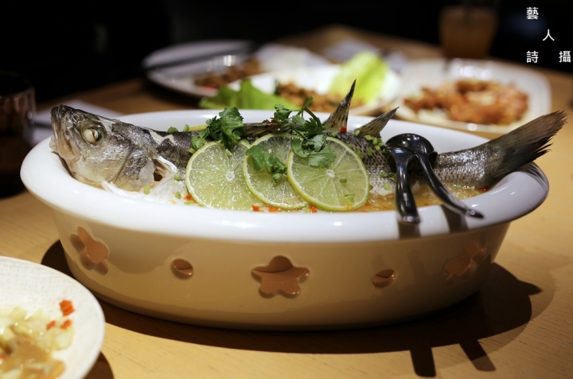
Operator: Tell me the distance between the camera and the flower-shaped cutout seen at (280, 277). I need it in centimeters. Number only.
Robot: 51.5
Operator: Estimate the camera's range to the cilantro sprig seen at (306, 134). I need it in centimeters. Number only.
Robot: 60.0
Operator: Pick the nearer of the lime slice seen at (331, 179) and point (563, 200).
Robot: lime slice seen at (331, 179)
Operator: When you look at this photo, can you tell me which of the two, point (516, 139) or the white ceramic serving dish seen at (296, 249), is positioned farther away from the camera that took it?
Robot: point (516, 139)
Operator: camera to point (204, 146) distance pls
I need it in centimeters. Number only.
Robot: 59.3
